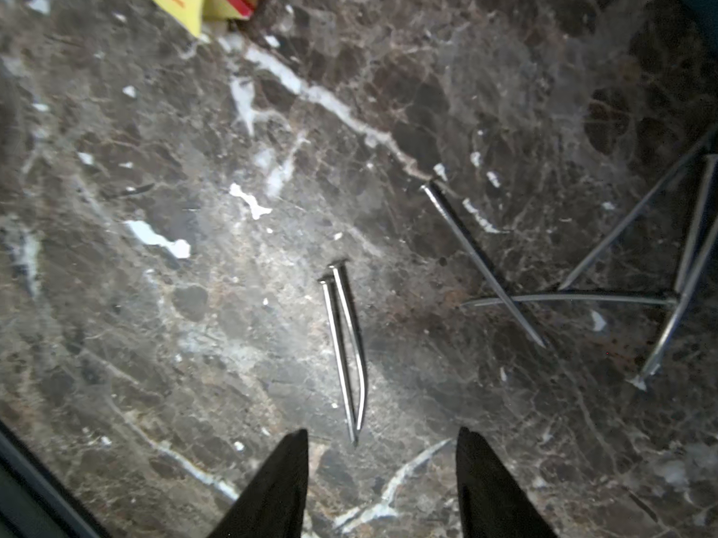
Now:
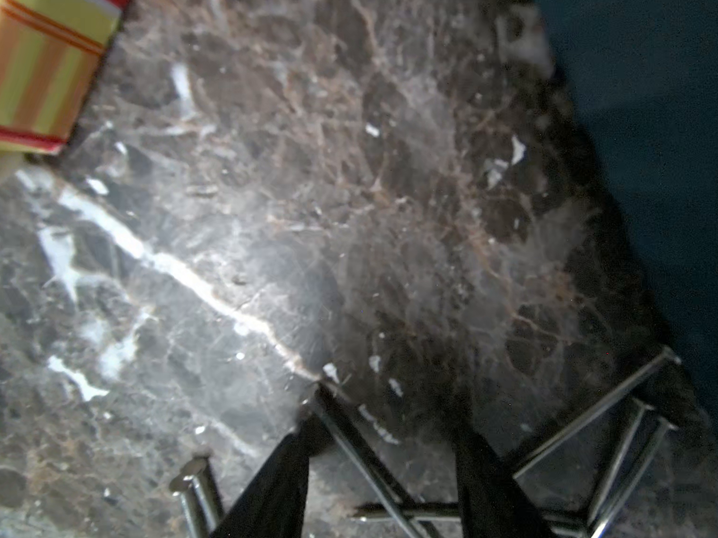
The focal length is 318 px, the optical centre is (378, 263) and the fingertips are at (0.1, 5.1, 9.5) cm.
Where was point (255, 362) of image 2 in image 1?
[381, 170]
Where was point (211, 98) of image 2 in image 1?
out of view
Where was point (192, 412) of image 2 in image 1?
[332, 220]
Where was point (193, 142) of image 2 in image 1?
out of view
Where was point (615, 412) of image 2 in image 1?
[689, 181]
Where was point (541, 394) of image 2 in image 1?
[619, 171]
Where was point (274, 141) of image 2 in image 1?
out of view
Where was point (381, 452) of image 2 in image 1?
[483, 243]
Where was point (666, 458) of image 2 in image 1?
out of view
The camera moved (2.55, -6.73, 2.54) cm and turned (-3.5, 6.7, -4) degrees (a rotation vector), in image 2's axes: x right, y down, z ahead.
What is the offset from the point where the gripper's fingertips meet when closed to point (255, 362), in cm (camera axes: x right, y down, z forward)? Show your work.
In image 1: (381, 170)
Lens distortion: small
Without the rotation = (381, 170) rotated by (3.5, -6.7, 4) degrees = (351, 147)
Parallax in y = 147 − 362 = -215 px
Pixels from centre = 147 − 263 = -116 px
Depth = (focal length × move down − pixels from centre × move ahead) / parallax = (318 × (-6.73) − (-116) × 2.54) / (-215) = (-2140.14 − (-294.64)) / (-215) = -1845.5 / (-215) = 8.6 cm
Right of the camera ≈ -3.3 cm
Down from the camera ≈ 2.5 cm
Offset = (right, down, depth) − fingertips = (-3.3, 2.5, 8.6) − (0.1, 5.1, 9.5) = (-3.4, -2.6, -0.9) cm
Would closing now pinch that exact spot? no
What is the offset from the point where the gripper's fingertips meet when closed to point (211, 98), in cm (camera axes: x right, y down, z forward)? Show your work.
In image 1: out of view, so can't triangulate
Depth ≈ 7.6 cm
Right of the camera ≈ -4.0 cm
Down from the camera ≈ -3.7 cm
Offset = (right, down, depth) − fingertips = (-4.0, -3.7, 7.6) − (0.1, 5.1, 9.5) = (-4.1, -8.8, -1.9) cm
Would closing now pinch that exact spot? no
